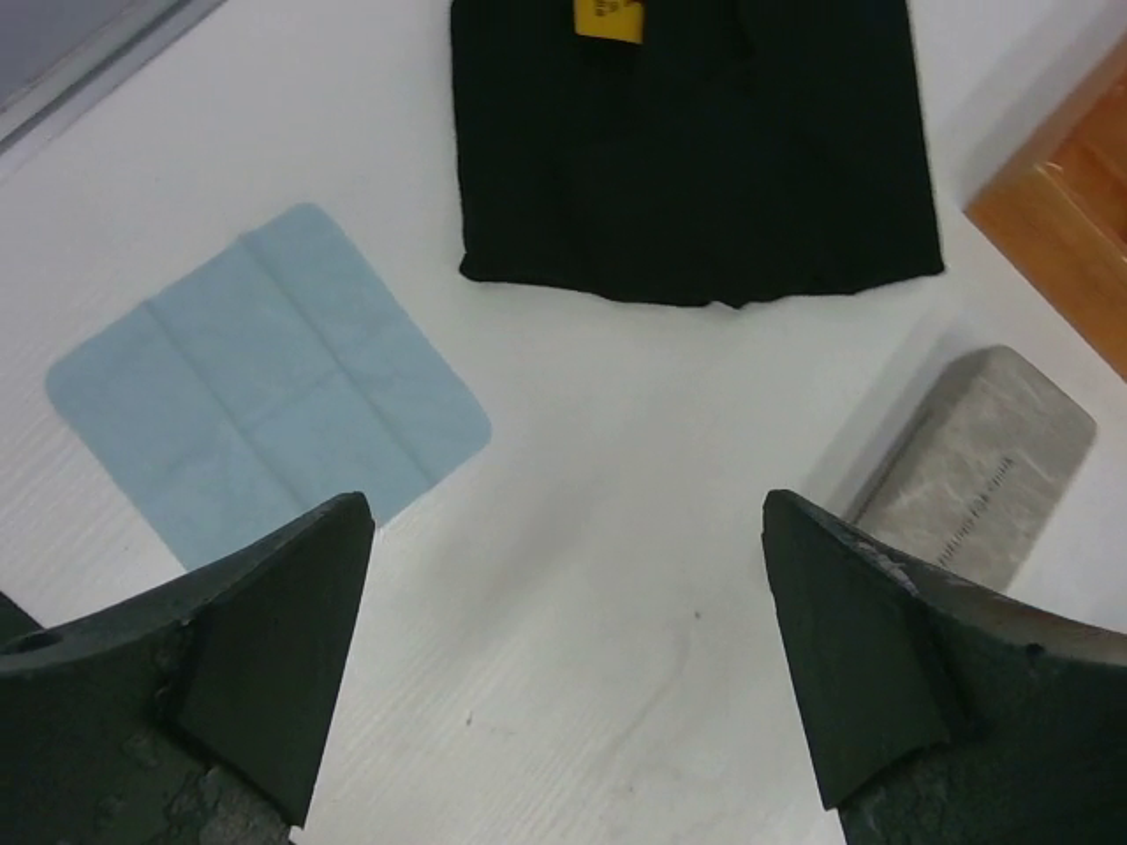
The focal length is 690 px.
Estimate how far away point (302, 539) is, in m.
0.113
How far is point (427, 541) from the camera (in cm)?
29.1
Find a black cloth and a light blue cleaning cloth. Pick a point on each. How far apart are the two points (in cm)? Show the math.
Black cloth: pixel (733, 159), depth ~ 29.3 cm
Light blue cleaning cloth: pixel (272, 386), depth ~ 28.9 cm
Offset in the image plane ~ 21.9 cm
Depth offset = 29.3 - 28.9 = 0.4 cm
Straight-line distance = sqrt(offset in the image plane**2 + depth offset**2) = sqrt(21.9**2 + 0.4**2) = 21.9 cm
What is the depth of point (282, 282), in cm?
29.6
